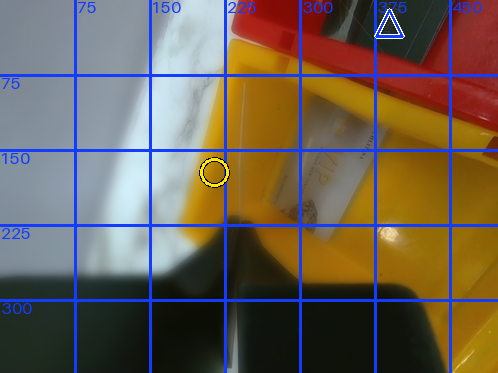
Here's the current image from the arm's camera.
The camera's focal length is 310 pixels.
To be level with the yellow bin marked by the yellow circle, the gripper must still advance 0.044 meters.
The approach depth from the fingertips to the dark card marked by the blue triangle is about 0.093 meters.
